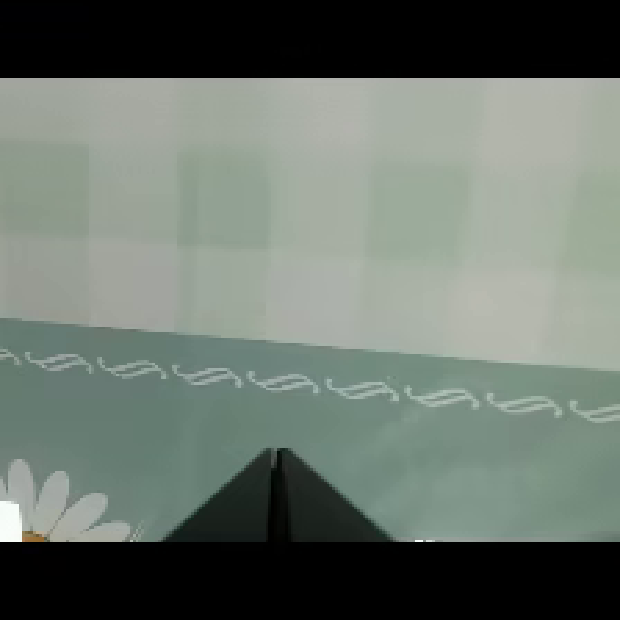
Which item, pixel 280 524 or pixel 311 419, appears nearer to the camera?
pixel 280 524

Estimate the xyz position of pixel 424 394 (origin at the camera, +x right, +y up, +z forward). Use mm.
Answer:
(73, -24, 299)

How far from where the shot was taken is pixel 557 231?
269 millimetres

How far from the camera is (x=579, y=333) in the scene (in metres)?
0.285

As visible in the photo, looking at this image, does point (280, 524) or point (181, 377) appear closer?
point (280, 524)

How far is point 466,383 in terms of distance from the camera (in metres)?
0.295

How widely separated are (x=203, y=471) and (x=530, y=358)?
0.546 feet

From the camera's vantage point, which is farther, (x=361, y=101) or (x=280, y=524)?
(x=361, y=101)

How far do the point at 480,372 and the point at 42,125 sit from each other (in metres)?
0.223

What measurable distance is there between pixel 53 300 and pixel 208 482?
0.118m

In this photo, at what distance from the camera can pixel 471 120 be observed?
25.8 cm

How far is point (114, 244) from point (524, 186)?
18.0 cm

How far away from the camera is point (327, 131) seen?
26.5 cm

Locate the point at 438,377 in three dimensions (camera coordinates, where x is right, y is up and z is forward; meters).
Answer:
(0.079, -0.016, 0.296)

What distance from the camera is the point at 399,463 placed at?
312 mm

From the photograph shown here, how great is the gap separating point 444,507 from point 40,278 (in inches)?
8.86

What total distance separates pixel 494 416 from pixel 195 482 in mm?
150

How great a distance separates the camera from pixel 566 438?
11.87 inches

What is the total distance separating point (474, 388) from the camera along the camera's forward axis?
29.5cm

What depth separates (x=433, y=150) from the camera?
0.263 meters

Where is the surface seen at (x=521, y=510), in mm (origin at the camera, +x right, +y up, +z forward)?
(124, -82, 312)
